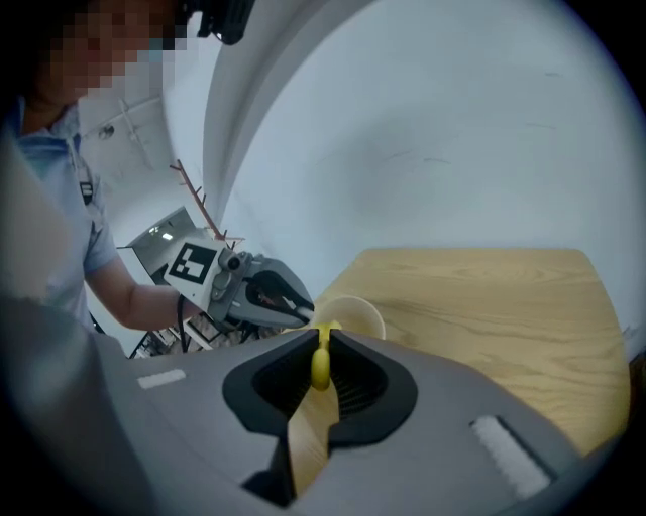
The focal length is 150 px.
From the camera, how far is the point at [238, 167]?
Approx. 73.0 cm.
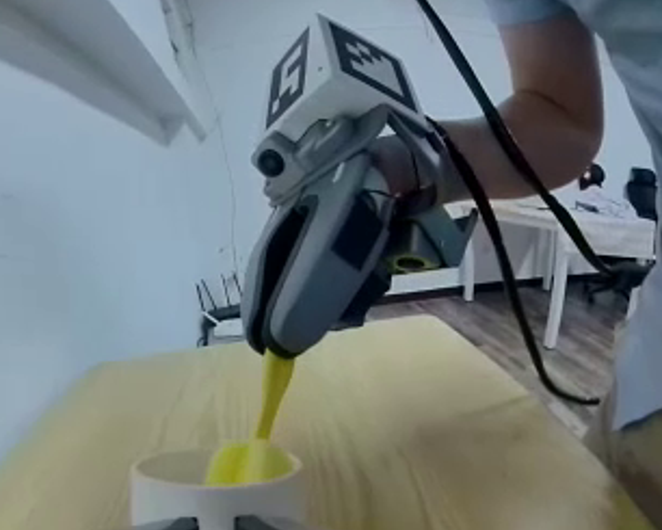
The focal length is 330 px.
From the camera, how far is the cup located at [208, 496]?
Approx. 8.3 cm.
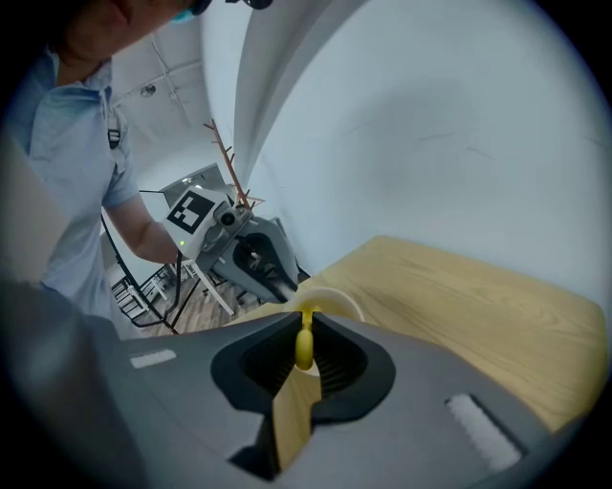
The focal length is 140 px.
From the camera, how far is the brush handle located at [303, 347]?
Approx. 8.2 cm.
